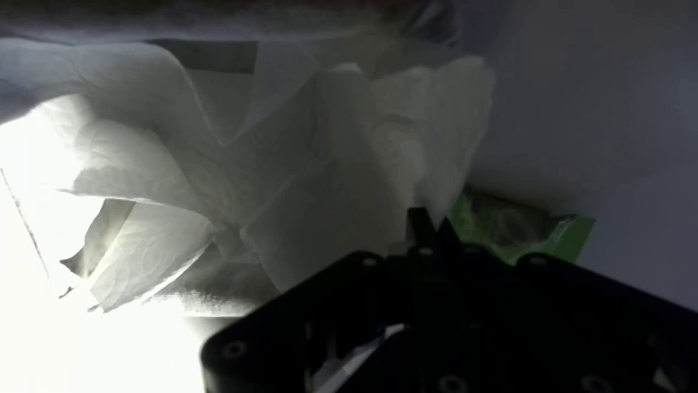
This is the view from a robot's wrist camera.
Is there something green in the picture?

Yes, there is a green and partly clear package near the gripper's tip.

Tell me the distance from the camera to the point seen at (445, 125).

15.9cm

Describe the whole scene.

A black gripper reaches in from the bottom of the view toward a heap of crumpled, thin white material that looks like paper or tissue. Strong light glares at the lower left, while the right side is a dim, plain surface. A green and partly clear package lies near the gripper's tip.

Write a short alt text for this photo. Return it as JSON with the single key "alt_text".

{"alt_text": "A dark gripper in front of crumpled, thin white sheets, with a green and clear package beside them and bright light at the left."}

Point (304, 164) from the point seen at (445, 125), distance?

10.0cm

